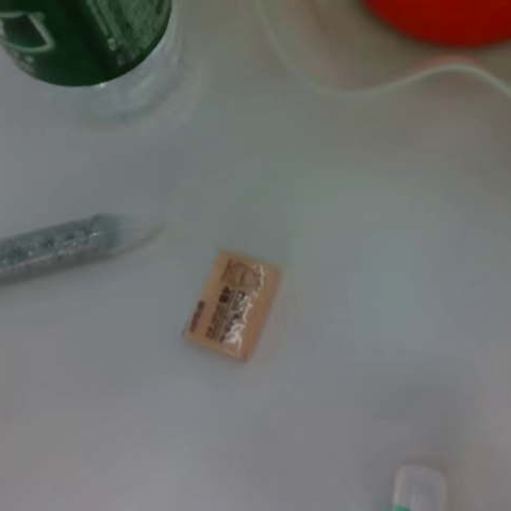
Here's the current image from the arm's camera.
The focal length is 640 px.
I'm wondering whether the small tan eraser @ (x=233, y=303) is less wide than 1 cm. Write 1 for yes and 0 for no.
0
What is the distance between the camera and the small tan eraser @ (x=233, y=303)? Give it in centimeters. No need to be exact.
Its depth is about 21 cm.
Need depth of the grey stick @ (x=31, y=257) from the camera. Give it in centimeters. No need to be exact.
22 cm or so.
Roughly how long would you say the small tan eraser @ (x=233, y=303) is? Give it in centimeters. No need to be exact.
About 3 cm, I think.
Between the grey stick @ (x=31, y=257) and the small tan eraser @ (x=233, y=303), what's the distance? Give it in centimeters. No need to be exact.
I'd say 7 cm.
